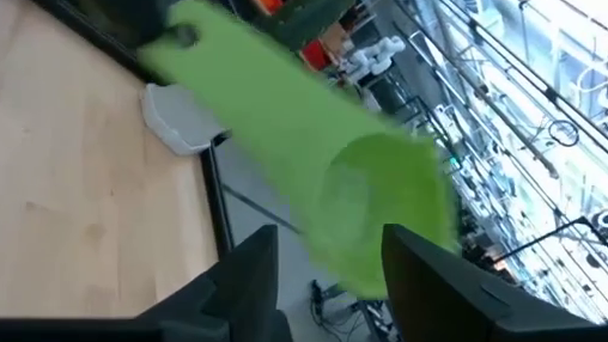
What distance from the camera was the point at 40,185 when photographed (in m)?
0.34

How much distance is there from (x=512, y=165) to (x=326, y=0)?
15.259ft

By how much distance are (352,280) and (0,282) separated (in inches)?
10.77

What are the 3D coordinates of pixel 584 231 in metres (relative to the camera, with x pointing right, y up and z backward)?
(2.660, -0.573, -3.718)

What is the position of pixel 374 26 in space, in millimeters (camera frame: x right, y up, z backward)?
(866, 1796, -4840)

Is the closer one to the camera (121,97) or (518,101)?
(121,97)

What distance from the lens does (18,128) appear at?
355 millimetres

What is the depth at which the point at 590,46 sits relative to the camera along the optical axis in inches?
138.43

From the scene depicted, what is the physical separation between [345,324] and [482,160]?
2.90 metres

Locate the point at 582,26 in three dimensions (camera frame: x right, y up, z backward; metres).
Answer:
(2.494, 1.295, -3.522)

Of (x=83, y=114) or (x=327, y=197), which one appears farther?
(x=83, y=114)

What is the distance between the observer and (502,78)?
14.735 feet

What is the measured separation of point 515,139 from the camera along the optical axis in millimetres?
4473

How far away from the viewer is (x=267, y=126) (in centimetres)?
13.0

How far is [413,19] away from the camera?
4762 millimetres

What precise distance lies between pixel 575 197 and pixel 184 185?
14.832ft

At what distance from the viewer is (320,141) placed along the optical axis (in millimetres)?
132

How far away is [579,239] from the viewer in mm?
3757

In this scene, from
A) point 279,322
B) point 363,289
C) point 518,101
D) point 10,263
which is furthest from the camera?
point 518,101

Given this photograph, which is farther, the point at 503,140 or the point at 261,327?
the point at 503,140

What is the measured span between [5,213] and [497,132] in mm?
5026

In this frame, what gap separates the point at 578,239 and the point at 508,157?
1.17m

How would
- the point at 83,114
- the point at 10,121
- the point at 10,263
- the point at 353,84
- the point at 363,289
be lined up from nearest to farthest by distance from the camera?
the point at 363,289
the point at 10,263
the point at 10,121
the point at 83,114
the point at 353,84
